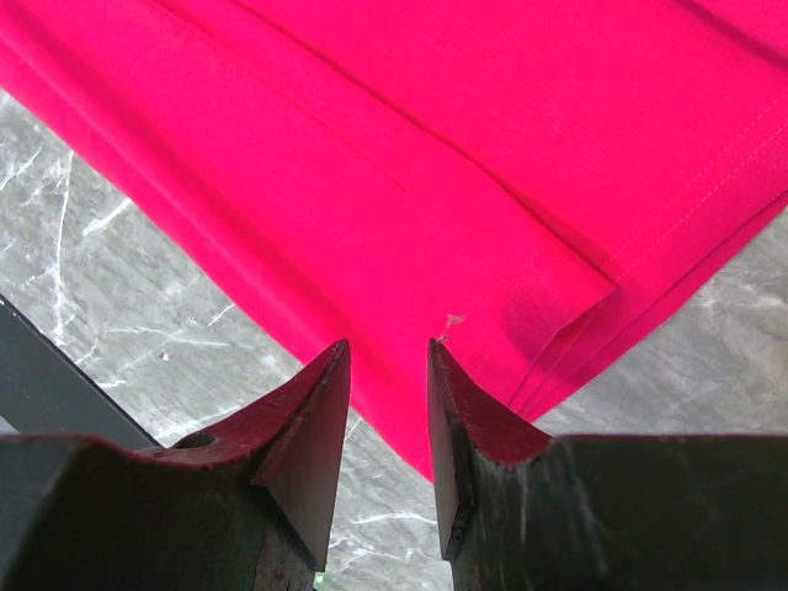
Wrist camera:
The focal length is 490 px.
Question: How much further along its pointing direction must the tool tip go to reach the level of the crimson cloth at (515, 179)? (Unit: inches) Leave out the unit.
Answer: 2.4

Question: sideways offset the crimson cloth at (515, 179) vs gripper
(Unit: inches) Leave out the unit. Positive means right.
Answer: 1.8

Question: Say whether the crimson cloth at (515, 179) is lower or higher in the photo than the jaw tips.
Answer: higher

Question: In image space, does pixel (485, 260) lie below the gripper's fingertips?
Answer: no

